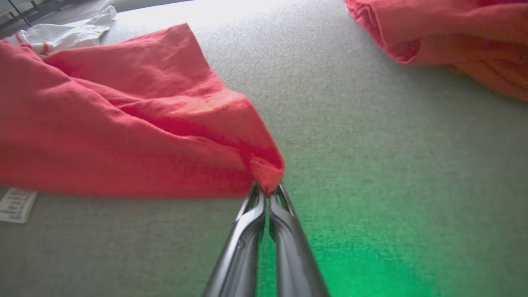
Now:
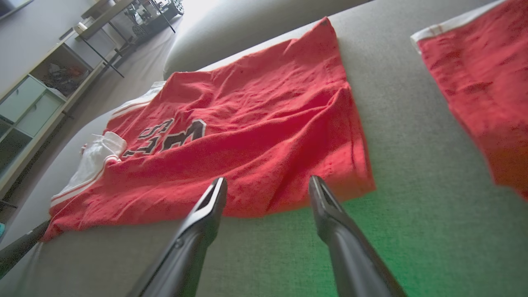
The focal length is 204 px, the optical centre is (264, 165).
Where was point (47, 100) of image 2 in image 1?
out of view
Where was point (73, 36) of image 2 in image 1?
out of view
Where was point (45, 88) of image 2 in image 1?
out of view
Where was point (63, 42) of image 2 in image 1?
out of view
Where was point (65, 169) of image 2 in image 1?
out of view
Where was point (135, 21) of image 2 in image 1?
out of view
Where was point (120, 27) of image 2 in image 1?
out of view
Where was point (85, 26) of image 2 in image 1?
out of view
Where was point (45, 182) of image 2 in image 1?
out of view
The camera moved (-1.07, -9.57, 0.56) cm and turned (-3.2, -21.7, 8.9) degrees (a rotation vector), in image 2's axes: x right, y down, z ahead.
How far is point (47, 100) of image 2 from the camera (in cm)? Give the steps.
Same point in image 1: out of view, so can't triangulate
Estimated depth ≈ 168.6 cm
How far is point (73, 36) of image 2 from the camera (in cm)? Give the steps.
Same point in image 1: out of view, so can't triangulate
Estimated depth ≈ 193.0 cm
